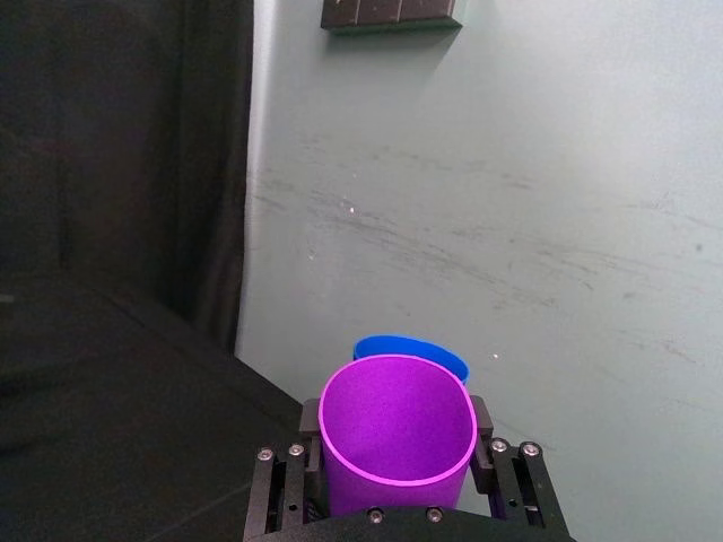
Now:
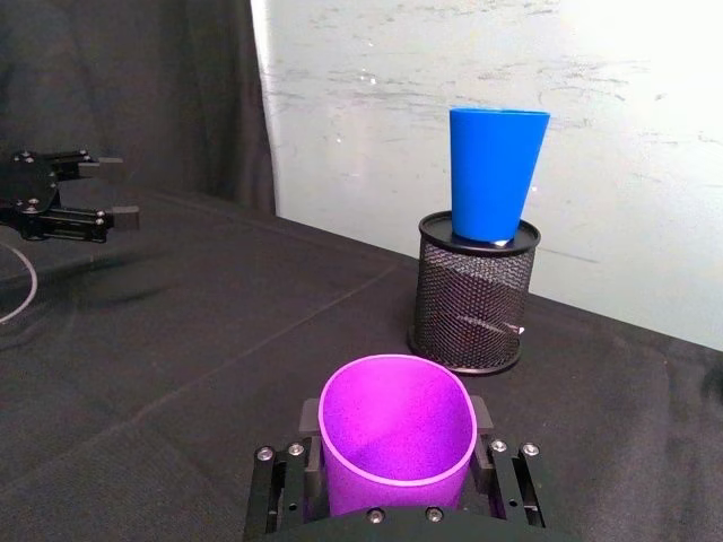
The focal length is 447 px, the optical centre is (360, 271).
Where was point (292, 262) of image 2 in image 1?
[199, 419]
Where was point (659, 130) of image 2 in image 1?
[625, 329]
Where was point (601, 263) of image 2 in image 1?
[557, 453]
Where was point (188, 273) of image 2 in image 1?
[71, 420]
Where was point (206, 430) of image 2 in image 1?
out of view
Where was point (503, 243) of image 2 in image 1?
hidden
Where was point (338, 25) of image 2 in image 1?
[327, 150]
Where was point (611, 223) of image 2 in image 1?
[571, 412]
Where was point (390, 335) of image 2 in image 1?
out of view
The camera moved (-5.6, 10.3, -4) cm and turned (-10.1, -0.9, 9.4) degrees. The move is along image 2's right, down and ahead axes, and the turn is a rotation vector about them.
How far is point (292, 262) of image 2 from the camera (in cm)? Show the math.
Match in image 1: (199, 419)
Lens distortion: small
Corrected for the turn = (199, 419) rotated by (10.1, 0.9, -9.4) degrees = (233, 358)
Shift in y = 358 - 262 = 96 px
Pixels from centre = 358 - 271 = 87 px
Depth = (focal length * move down - pixels from centre * move ahead) / shift = (447 * 10.3 - 87 * (-4)) / 96 = (4604.1 - (-348)) / 96 = 4952.1 / 96 = 51.6 cm
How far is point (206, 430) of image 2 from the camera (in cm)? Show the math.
Match in image 1: out of view, so can't triangulate
Estimated depth: about 26.5 cm
